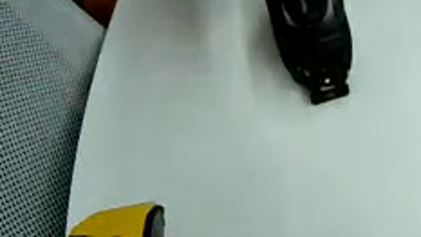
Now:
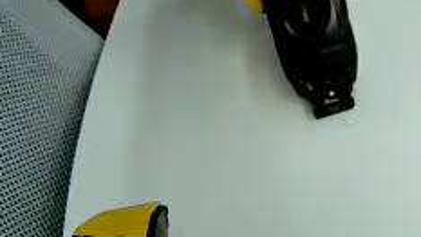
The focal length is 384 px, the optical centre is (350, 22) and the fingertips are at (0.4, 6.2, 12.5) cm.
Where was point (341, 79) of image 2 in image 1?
[337, 67]
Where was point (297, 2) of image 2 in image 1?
out of view
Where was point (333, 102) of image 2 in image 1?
[329, 89]
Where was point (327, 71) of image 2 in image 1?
[324, 59]
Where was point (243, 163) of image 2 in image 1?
[241, 151]
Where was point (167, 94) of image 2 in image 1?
[167, 86]
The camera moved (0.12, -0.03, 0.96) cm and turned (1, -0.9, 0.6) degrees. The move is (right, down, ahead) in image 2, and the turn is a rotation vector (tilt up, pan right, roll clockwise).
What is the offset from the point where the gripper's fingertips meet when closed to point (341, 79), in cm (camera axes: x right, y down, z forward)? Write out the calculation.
Same point in image 1: (337, 67)
Lens distortion: small
Corrected for the turn = (337, 67) rotated by (-1, 0.9, -0.6) degrees = (344, 74)
Parallax in y = 74 − 79 = -5 px, too small to triangulate
Depth by eye ≈ 21.0 cm
Right of the camera = (x − centre x) × depth ÷ focal length = (341 − 350) × 21.0 ÷ 384 = -0.5 cm
Down from the camera = (y − centre y) × depth ÷ focal length = (79 − 22) × 21.0 ÷ 384 = 3.1 cm
From the fingertips = (right, down, depth) − fingertips = (-0.5, 3.1, 21.0) − (0.4, 6.2, 12.5) = (-0.9, -3.1, 8.5) cm
Between the fingers? no
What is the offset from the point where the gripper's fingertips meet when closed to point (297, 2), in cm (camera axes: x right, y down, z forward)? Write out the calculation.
Same point in image 1: out of view, so can't triangulate
Depth by eye ≈ 19.4 cm
Right of the camera = (x − centre x) × depth ÷ focal length = (297 − 350) × 19.4 ÷ 384 = -2.7 cm
Down from the camera = (y − centre y) × depth ÷ focal length = (2 − 22) × 19.4 ÷ 384 = -1.0 cm
From the fingertips = (right, down, depth) − fingertips = (-2.7, -1.0, 19.4) − (0.4, 6.2, 12.5) = (-3.1, -7.2, 6.9) cm
Between the fingers? no
